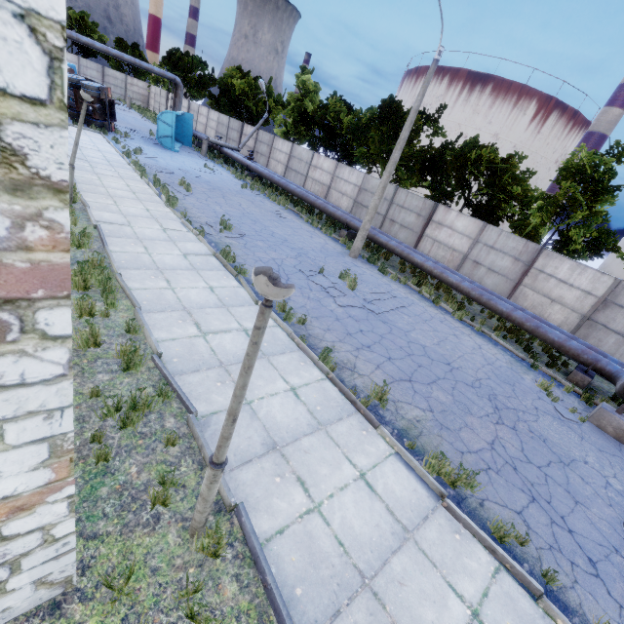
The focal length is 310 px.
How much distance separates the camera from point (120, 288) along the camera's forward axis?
22.0 ft

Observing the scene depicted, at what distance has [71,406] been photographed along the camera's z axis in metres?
1.84

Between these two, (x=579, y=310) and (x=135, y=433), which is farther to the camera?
(x=579, y=310)

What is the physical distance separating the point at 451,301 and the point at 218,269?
34.7ft

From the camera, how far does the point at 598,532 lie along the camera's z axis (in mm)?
5656

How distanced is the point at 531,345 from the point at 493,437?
28.4 ft

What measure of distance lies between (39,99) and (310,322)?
7768 mm

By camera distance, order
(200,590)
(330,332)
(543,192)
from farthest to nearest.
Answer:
(543,192) → (330,332) → (200,590)

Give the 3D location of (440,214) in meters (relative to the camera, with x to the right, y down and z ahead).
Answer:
(7.19, -5.44, 17.50)

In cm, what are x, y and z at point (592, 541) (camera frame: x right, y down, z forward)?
(489, 400, 544)

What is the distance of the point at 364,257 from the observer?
1641 cm

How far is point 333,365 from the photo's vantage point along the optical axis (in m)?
7.26

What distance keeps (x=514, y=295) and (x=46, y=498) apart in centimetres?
1753

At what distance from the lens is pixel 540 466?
672cm

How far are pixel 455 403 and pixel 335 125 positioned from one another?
2674cm

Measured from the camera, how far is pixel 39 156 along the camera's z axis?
1.18m

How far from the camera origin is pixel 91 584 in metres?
2.96

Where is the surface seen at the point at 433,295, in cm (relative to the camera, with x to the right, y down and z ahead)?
(586, -78, 1505)

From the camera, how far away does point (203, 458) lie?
436cm

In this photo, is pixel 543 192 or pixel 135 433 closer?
pixel 135 433

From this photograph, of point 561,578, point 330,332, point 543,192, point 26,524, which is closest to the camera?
point 26,524

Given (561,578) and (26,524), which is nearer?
(26,524)

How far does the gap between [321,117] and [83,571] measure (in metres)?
31.7
